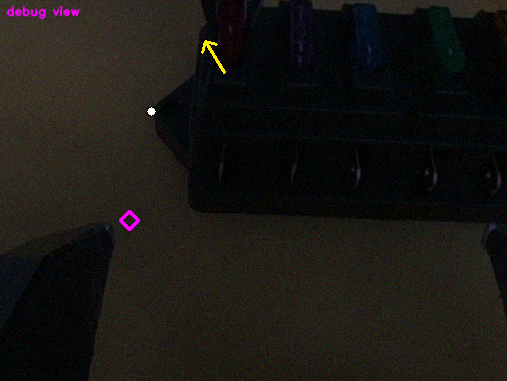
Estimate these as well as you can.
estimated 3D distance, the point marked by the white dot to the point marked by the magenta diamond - 1.5 inches
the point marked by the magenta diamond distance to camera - 5.5 inches
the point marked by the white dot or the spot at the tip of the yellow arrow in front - the spot at the tip of the yellow arrow
